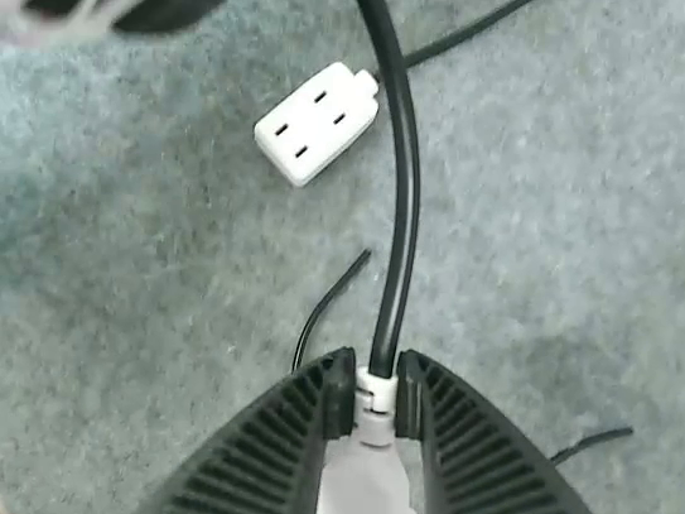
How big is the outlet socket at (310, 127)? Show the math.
Physical size ≈ 6.0 cm
Edges: (271, 162), (372, 75)
Size in the image = √((372 - 271)² + (162 - 75)²) = 133 px
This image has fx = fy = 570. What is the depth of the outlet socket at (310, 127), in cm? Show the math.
Distance from the camera = focal length · physical size / size in the image = 570 · 6.0 / 133 = 25.7 cm
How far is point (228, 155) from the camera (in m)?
0.262
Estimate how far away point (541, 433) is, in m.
0.285
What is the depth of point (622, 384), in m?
0.292
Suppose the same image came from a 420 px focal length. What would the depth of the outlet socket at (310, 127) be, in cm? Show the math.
Distance from the camera = focal length · physical size / size in the image = 420 · 6.0 / 133 = 18.9 cm
